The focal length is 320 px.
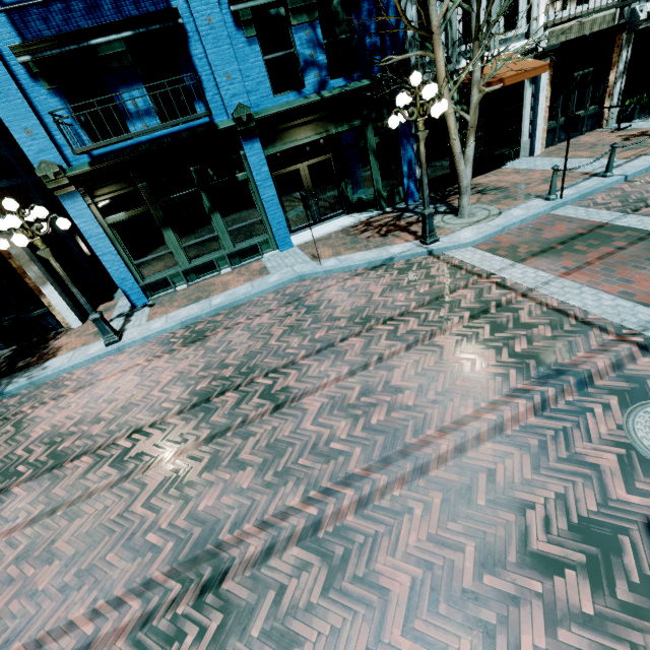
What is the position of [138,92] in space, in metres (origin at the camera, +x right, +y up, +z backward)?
(-4.77, 5.94, -8.31)

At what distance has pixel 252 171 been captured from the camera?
9.70 meters

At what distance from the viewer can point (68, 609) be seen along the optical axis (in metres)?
3.53

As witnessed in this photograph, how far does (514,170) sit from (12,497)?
16.2 meters

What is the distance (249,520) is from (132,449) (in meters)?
2.70

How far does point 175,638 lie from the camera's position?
308 cm

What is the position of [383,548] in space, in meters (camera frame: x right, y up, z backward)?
(0.58, -2.23, -3.24)

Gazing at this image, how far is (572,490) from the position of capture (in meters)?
3.24

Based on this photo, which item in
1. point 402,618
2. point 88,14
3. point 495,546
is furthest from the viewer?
point 88,14

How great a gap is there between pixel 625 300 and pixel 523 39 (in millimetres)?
11354

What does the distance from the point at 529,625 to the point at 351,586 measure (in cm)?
145

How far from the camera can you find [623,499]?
3076 millimetres

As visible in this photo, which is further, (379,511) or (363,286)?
(363,286)

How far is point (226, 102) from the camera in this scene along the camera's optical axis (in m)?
8.81

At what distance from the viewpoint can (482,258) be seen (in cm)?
748

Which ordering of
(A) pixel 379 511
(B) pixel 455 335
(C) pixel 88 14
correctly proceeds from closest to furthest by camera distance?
(A) pixel 379 511 < (B) pixel 455 335 < (C) pixel 88 14

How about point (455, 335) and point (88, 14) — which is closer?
point (455, 335)

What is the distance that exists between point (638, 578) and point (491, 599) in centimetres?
116

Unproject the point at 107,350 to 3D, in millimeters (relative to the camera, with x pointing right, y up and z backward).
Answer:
(-5499, -654, -8203)

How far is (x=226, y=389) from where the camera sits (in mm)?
5953

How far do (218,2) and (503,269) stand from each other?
9445mm

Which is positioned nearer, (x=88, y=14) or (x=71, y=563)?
(x=71, y=563)

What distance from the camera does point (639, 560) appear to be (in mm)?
2707
